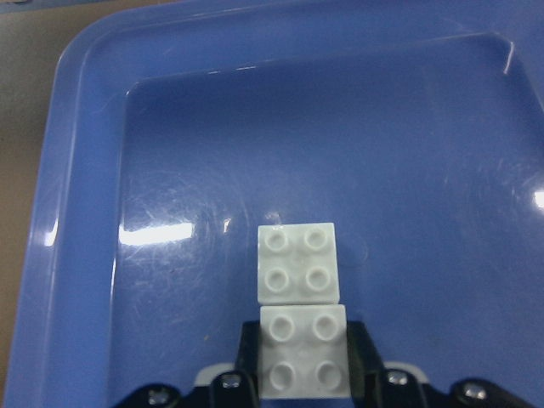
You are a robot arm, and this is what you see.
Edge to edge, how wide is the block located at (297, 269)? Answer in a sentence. Measured across, the block located at (297, 269) comes to 31 mm.
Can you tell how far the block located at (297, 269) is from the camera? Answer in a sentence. The block located at (297, 269) has a depth from the camera of 157 mm.
